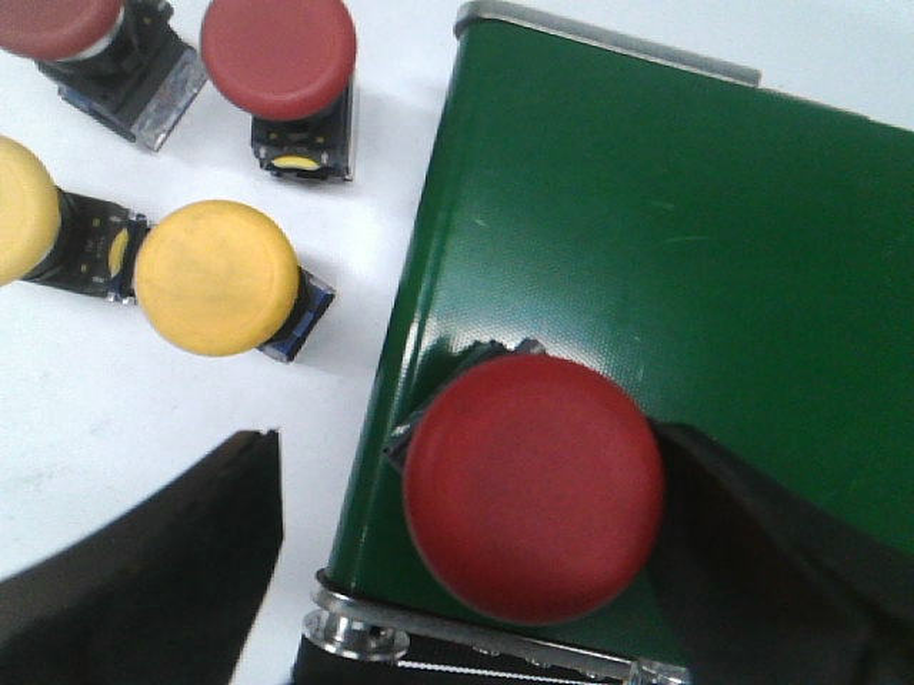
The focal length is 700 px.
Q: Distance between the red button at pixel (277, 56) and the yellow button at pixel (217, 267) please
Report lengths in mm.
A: It's about 54 millimeters.
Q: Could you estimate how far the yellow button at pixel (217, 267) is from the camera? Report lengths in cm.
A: 16.9 centimeters, roughly.
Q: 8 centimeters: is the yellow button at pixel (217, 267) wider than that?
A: no
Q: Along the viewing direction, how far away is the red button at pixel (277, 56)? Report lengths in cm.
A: The red button at pixel (277, 56) sits about 17.4 centimeters away.
